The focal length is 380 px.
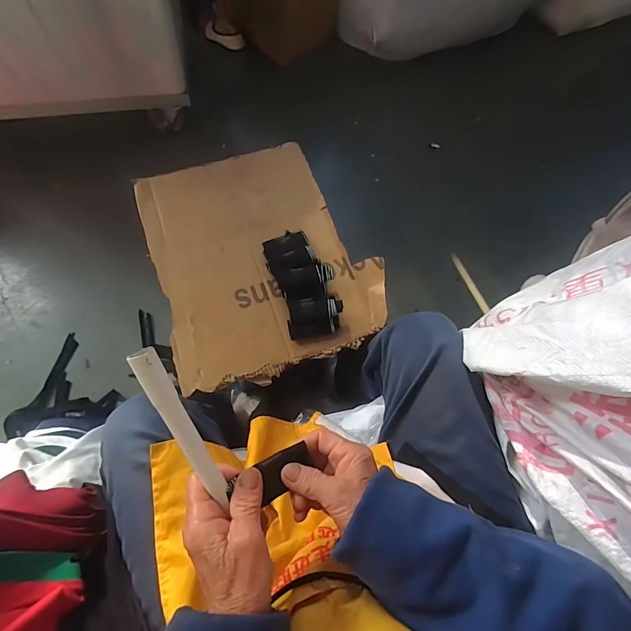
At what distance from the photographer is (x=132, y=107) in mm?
1068

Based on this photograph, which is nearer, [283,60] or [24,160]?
[24,160]

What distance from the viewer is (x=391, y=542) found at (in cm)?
27.2

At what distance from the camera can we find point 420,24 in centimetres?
134.1

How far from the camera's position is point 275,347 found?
605 mm

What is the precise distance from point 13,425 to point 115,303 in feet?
1.132

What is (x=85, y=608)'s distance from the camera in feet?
1.246

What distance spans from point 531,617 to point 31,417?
0.981 m

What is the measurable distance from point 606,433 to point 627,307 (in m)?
0.120

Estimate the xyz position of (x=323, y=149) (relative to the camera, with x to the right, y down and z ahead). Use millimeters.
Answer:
(36, -710, 1611)

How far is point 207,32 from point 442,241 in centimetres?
117.3

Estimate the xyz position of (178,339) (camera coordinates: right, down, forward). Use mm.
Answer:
(-221, 38, 607)

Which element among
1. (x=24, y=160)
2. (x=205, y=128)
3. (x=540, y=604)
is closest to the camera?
(x=540, y=604)

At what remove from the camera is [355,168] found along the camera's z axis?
5.251 ft

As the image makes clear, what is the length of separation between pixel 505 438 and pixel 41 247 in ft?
3.903

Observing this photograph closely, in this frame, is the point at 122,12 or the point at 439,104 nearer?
the point at 122,12

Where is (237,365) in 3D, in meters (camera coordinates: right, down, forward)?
(-0.122, 0.078, 0.590)

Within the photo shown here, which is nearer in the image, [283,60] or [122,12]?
[122,12]

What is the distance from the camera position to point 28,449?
0.496 m

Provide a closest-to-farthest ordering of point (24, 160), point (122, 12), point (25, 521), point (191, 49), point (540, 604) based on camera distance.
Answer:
point (540, 604), point (25, 521), point (122, 12), point (24, 160), point (191, 49)

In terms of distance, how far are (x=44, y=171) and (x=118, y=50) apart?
15.29 inches

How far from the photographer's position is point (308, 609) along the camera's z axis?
319 mm

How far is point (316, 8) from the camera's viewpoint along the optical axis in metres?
1.328
